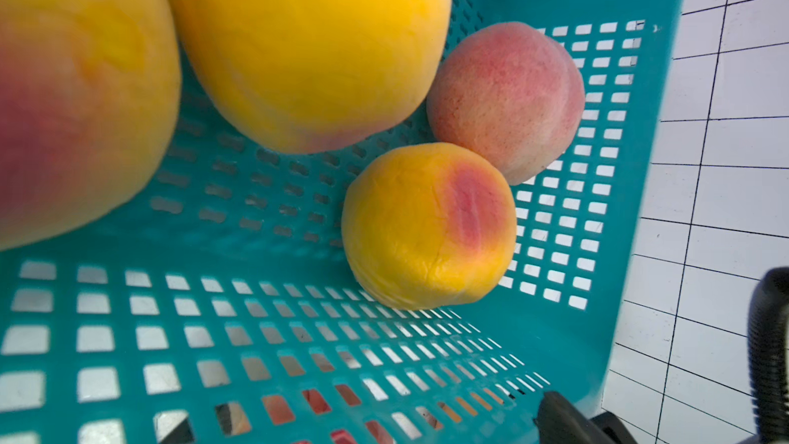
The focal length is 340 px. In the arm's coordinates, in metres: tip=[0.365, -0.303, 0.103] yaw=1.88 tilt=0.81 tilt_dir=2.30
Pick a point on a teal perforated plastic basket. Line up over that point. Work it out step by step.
Teal perforated plastic basket: at (164, 361)
Spot straight below the gripper: (347, 386)
Offset right in the image ≈ -0.044 m
Offset up in the image ≈ 0.018 m
Image right, in the arm's axes = (cos(yaw), sin(yaw)) = (cos(1.88), sin(1.88)) = (-0.304, 0.953)
Image up, in the arm's axes = (-sin(yaw), cos(yaw)) = (-0.953, -0.304)
Move = offset right · image right + offset up · image up = -0.044 · (-0.304, 0.953) + 0.018 · (-0.953, -0.304) = (-0.004, -0.047) m
Target = tip + move = (0.365, -0.303) + (-0.004, -0.047) = (0.361, -0.350) m
Distance to move = √((-0.004)² + (-0.047)²) = 0.047 m
Lined up already (within 0.02 m)? 0.047 ≥ 0.02, so no
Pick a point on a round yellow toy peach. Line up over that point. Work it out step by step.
Round yellow toy peach: at (30, 58)
Spot straight below the gripper: (347, 386)
Offset right in the image ≈ -0.060 m
Offset up in the image ≈ 0.080 m
Image right, in the arm's axes = (cos(yaw), sin(yaw)) = (cos(1.88), sin(1.88)) = (-0.304, 0.953)
Image up, in the arm's axes = (-sin(yaw), cos(yaw)) = (-0.953, -0.304)
Move = offset right · image right + offset up · image up = -0.060 · (-0.304, 0.953) + 0.080 · (-0.953, -0.304) = (-0.058, -0.081) m
Target = tip + move = (0.365, -0.303) + (-0.058, -0.081) = (0.307, -0.384) m
Distance to move = √((-0.058)² + (-0.081)²) = 0.100 m
Lined up already (within 0.02 m)? 0.100 ≥ 0.02, so no
